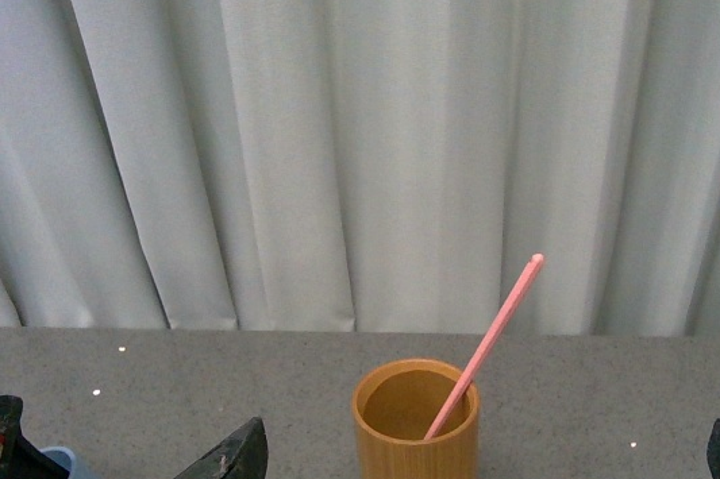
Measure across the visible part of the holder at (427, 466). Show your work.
Physical span ≈ 7.5 cm
Opposite edges: (360, 466), (476, 466)
Span in the image = 476 - 360 = 116 px
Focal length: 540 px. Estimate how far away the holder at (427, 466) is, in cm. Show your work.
Distance = focal length · physical span / span in the image = 540 · 7.5 / 116 = 34.9 cm
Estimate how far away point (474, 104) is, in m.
0.50
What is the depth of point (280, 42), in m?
0.47
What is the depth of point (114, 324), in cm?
65.1
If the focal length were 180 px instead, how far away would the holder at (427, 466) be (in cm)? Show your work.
Distance = focal length · physical span / span in the image = 180 · 7.5 / 116 = 11.6 cm
